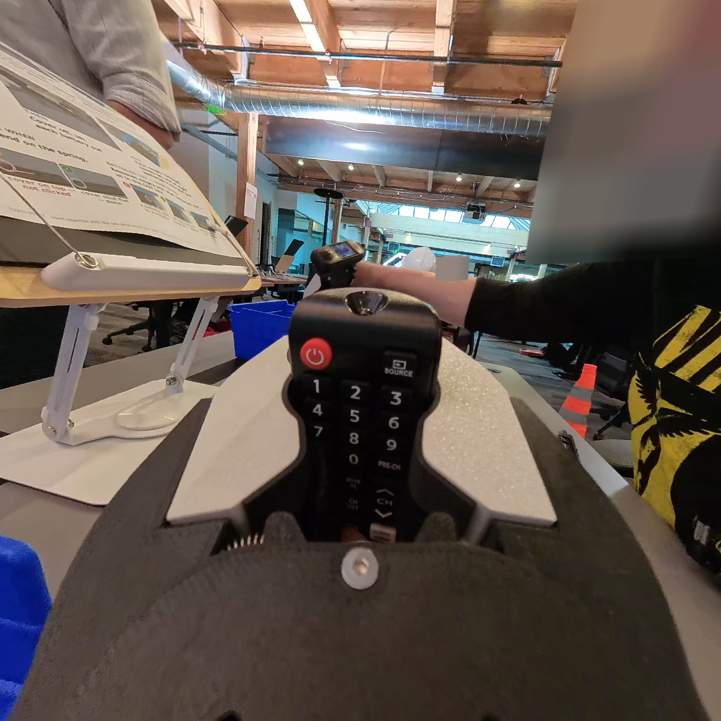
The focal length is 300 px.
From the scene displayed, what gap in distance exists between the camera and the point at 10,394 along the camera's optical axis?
14.09 inches

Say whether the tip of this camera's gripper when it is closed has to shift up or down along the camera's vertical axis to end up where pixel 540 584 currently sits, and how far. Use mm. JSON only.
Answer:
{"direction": "down", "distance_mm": 45}

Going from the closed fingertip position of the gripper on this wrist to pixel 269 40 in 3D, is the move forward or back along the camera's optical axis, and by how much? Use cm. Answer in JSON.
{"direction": "forward", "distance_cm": 345.5}

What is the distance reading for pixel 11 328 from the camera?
1082 mm

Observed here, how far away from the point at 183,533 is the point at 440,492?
5.3 centimetres

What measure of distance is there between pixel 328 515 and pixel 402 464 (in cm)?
3.1

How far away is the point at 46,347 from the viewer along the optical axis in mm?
1454

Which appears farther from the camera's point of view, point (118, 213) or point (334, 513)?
point (118, 213)

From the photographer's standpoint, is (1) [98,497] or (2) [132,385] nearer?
(1) [98,497]

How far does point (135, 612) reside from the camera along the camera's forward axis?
4.7cm

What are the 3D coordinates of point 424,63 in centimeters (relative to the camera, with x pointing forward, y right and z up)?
(344.9, 73.0, 338.9)

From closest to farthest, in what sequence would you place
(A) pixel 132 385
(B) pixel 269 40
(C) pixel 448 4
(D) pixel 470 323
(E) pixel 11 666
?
1. (E) pixel 11 666
2. (A) pixel 132 385
3. (D) pixel 470 323
4. (C) pixel 448 4
5. (B) pixel 269 40

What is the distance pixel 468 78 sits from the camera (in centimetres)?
341.6

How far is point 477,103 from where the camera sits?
3175 mm

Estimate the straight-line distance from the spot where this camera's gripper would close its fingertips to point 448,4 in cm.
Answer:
364.3

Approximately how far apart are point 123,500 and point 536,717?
0.076 meters

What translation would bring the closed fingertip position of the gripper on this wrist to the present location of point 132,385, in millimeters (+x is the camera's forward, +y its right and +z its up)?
(280, -320, -45)

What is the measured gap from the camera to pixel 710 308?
0.949ft

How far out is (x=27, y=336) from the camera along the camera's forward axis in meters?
1.327

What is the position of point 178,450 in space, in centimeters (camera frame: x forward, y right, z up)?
(7.3, -4.4, -2.2)

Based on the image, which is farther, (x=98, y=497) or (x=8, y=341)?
(x=8, y=341)

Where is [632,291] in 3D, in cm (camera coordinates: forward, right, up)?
(42.3, 38.1, 9.6)

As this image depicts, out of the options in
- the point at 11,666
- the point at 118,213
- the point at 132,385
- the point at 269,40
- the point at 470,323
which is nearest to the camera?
the point at 11,666

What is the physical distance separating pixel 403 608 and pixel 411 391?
4.9cm

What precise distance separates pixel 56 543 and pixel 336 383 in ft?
0.821

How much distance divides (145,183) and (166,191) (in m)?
0.032

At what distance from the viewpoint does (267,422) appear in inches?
3.21
